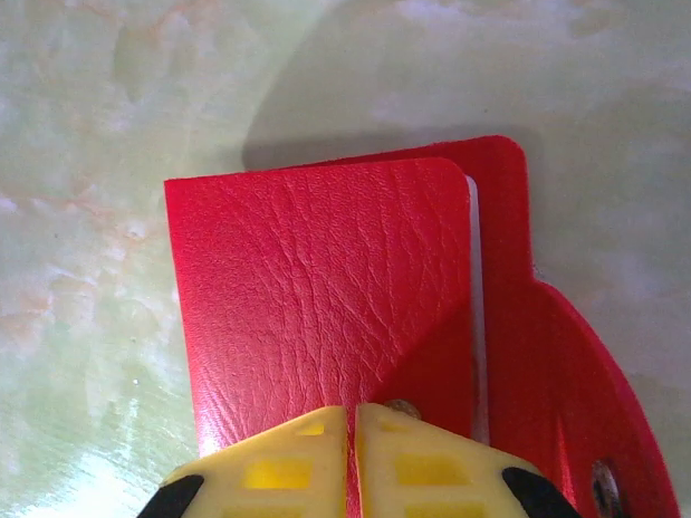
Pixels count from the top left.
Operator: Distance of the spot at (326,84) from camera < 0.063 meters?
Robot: Nope
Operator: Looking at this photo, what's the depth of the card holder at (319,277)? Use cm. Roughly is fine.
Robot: 9 centimeters
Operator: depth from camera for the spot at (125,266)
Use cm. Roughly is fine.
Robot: 13 centimeters
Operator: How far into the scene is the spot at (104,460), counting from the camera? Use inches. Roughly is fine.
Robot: 6 inches
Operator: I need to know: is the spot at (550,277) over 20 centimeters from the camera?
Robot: Nope
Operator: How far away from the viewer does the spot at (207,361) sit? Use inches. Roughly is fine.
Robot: 4 inches
